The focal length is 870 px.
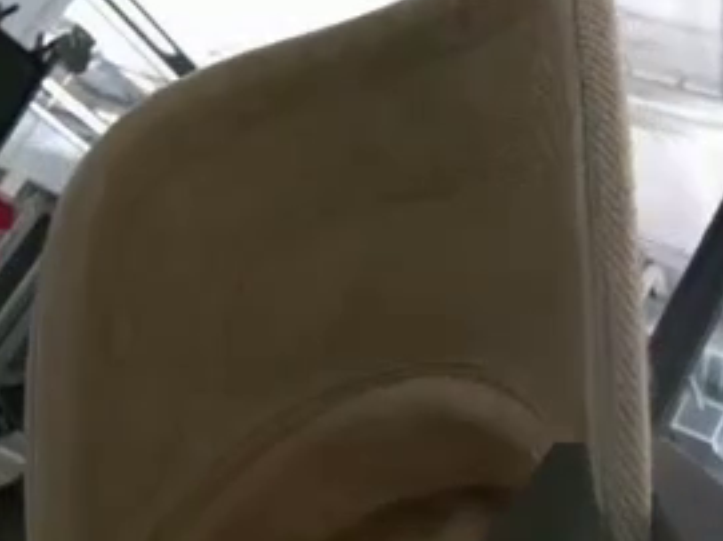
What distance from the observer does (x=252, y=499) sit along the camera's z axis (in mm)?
167

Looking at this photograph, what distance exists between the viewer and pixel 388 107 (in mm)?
157

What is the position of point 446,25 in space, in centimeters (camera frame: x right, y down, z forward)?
(1.5, -4.1, 14.8)

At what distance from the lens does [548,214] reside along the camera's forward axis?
13.6 cm

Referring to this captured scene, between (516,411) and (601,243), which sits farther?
(516,411)

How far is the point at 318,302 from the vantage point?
0.167 meters

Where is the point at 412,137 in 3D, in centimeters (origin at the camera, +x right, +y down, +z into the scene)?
(1.0, -2.3, 15.5)

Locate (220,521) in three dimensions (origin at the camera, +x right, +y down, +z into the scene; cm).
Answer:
(-2.6, 4.8, 16.8)

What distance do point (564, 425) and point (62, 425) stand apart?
0.094 m

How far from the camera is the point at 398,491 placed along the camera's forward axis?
0.160m

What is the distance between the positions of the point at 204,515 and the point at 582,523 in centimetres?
10.7

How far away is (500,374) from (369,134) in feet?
0.162

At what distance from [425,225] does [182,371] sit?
5.5cm

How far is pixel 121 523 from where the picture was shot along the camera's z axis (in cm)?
16.8

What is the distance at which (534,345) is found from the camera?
140 millimetres

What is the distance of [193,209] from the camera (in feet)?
0.562

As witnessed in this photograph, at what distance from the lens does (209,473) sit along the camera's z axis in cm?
16.9

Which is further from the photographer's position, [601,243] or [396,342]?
[396,342]

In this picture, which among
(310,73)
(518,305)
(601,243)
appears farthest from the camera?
(310,73)

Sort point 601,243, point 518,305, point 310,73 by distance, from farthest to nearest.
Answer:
point 310,73 → point 518,305 → point 601,243

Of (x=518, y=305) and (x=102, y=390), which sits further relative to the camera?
(x=102, y=390)

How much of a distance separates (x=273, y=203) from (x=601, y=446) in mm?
97

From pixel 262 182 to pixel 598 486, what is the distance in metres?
0.102
